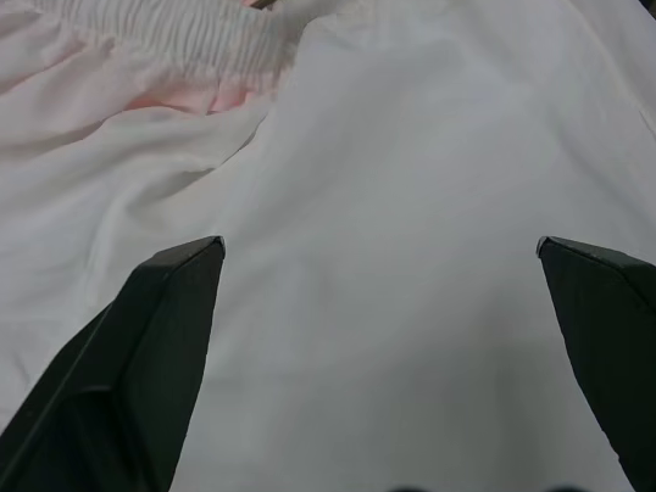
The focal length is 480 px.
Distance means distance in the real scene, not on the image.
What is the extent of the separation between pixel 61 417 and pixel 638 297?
0.265 feet

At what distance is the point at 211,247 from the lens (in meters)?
0.096

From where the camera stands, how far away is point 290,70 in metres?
0.217

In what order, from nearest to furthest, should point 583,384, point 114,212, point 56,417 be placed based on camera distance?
point 56,417 → point 583,384 → point 114,212

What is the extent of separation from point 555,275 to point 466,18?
0.488 ft

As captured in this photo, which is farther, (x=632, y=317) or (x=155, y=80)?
(x=155, y=80)

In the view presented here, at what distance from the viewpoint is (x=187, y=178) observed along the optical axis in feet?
0.625

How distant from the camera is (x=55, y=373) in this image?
63mm

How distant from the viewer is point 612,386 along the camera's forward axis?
79 mm

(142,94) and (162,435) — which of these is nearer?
(162,435)

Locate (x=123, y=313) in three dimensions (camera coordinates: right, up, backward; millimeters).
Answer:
(-29, -10, -69)

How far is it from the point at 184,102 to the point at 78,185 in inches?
2.29

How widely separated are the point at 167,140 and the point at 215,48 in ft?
0.166

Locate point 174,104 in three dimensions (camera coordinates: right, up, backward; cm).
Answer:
(-6.8, 6.4, -21.5)

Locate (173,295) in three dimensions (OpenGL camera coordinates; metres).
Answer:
(-0.024, -0.008, -0.075)

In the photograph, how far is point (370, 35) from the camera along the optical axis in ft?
0.682

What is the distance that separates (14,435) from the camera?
0.187 ft

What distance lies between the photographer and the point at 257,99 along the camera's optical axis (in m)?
0.212

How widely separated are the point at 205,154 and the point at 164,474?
145 mm

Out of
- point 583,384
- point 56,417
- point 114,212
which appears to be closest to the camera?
point 56,417

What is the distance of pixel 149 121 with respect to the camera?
0.657ft

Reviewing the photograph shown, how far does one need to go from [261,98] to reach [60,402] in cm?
17.5
